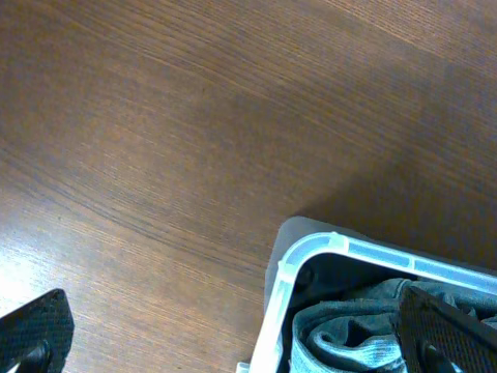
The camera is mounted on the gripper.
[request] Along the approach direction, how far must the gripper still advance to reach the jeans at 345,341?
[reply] The axial distance from the jaws to the jeans at 345,341 is 7.8 centimeters.
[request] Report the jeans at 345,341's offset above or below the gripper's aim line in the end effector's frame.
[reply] The up/down offset of the jeans at 345,341 from the tool axis, in the gripper's frame, is 11.0 centimeters down.
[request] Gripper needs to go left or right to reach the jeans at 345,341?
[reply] Relative to the gripper, the jeans at 345,341 is on the right.
